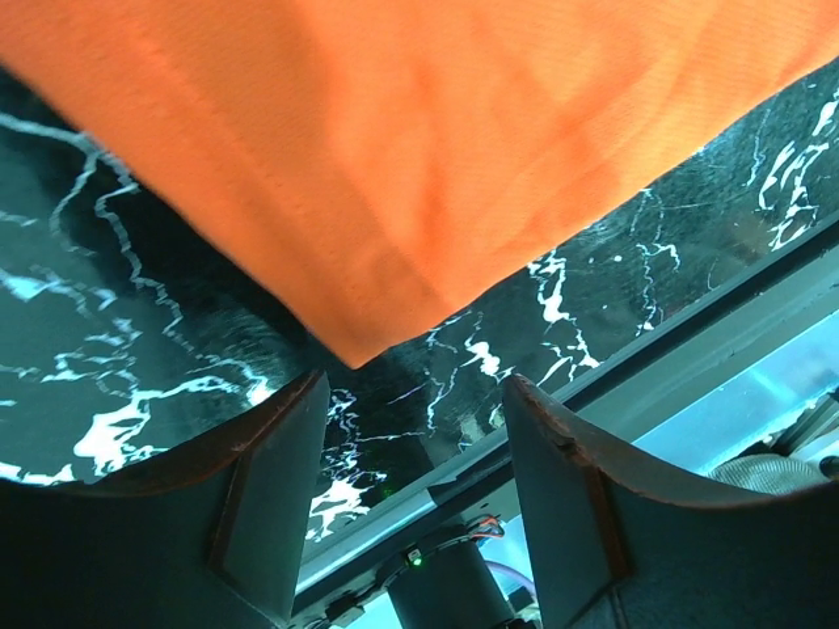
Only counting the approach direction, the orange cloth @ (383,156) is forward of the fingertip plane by 1.6 cm.
